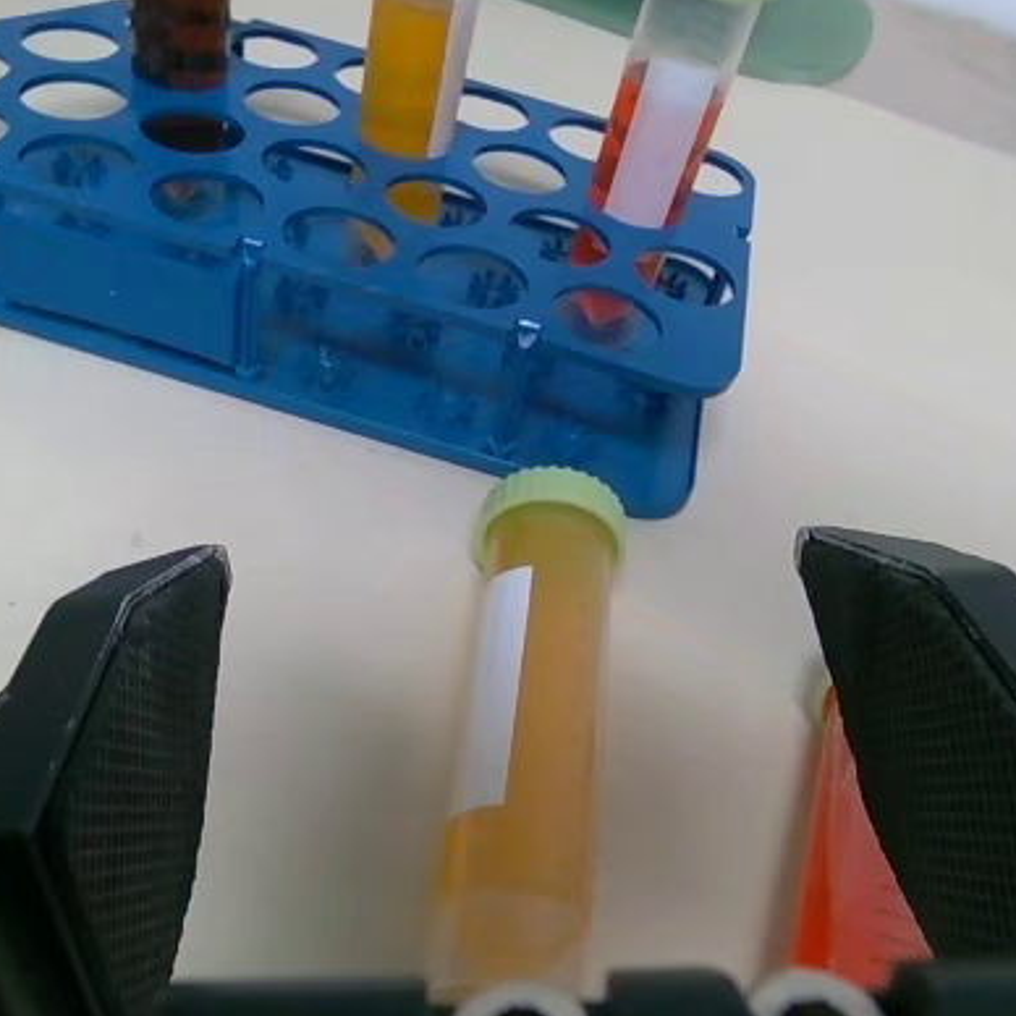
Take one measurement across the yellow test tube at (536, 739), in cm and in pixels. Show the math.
Real size ~ 2.6 cm
Endpoints: (459, 731), (597, 746)
Apparent size = sqrt((597 - 459)**2 + (746 - 731)**2) = 139 px
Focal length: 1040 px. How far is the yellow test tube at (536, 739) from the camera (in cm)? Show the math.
Distance from the camera = focal length * real size / apparent size = 1040 * 2.6 / 139 = 19.5 cm
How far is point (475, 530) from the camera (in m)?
0.245
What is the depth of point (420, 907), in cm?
19.1
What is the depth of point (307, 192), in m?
0.265
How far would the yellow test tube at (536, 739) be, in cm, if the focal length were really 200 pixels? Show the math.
Distance from the camera = focal length * real size / apparent size = 200 * 2.6 / 139 = 3.7 cm
